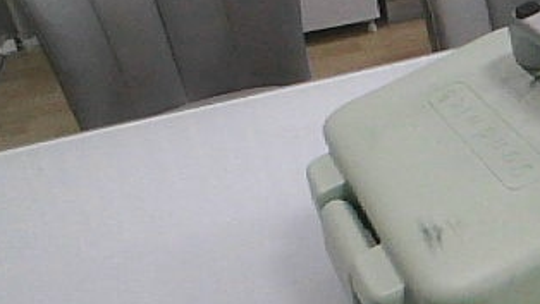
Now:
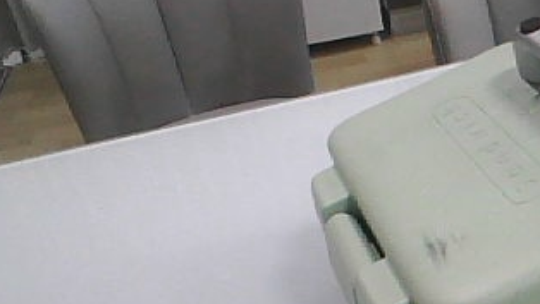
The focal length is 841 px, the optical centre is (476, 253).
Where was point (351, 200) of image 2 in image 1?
[347, 186]
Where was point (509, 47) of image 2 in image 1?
[505, 32]
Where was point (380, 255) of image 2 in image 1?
[376, 241]
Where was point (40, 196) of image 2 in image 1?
[35, 184]
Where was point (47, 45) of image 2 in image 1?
[41, 33]
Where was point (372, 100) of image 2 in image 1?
[368, 87]
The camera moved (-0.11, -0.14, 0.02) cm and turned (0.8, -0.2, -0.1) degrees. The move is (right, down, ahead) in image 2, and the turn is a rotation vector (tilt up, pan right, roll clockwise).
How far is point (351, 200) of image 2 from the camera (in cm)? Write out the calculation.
In image 1: (347, 186)
Lens distortion: small
Corrected for the turn = (347, 186) rotated by (-0.8, 0.2, 0.1) degrees = (350, 198)
Parallax in y = 198 - 200 = -2 px, too small to triangulate
Depth by eye ≈ 51.8 cm
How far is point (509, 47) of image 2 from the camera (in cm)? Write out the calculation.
In image 1: (505, 32)
Lens distortion: small
Corrected for the turn = (505, 32) rotated by (-0.8, 0.2, 0.1) degrees = (508, 45)
Parallax in y = 45 - 47 = -2 px, too small to triangulate
Depth by eye ≈ 58.1 cm
